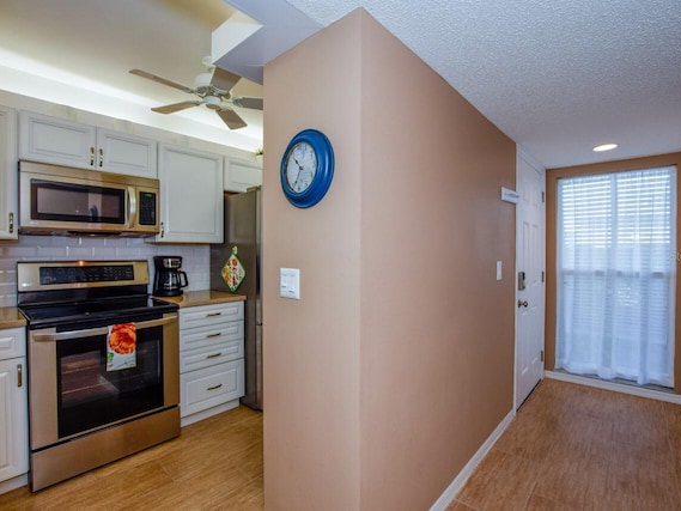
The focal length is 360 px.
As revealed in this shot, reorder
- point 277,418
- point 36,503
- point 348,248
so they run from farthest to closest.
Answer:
point 36,503, point 277,418, point 348,248

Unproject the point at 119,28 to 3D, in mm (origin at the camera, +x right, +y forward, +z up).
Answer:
(-1193, 1965, 1226)

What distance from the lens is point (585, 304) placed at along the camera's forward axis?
3.47 m

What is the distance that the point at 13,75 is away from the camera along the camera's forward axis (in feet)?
8.07

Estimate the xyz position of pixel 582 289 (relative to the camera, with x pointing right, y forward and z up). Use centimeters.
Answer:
(234, 348, -32)

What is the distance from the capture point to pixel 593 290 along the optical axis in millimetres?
3428

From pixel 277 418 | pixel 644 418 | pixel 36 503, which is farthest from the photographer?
pixel 644 418

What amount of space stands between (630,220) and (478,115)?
2.15 metres

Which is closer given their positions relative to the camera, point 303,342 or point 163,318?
point 303,342

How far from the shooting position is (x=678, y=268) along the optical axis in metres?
3.03

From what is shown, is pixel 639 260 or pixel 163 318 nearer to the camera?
pixel 163 318

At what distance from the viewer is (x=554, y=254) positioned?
3.62 meters

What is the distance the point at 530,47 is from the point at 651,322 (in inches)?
116

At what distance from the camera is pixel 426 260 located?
65.8 inches

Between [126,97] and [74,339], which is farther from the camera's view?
[126,97]

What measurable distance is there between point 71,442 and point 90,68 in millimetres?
2353

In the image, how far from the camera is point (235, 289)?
3094 mm

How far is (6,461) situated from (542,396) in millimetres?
3812

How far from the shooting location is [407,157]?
4.98ft

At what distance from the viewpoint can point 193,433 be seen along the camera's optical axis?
2.59 meters

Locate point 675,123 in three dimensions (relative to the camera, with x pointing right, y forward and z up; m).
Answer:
(2.18, 2.34, 0.86)

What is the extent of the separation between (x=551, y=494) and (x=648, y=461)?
84 cm

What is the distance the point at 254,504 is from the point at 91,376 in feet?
3.94
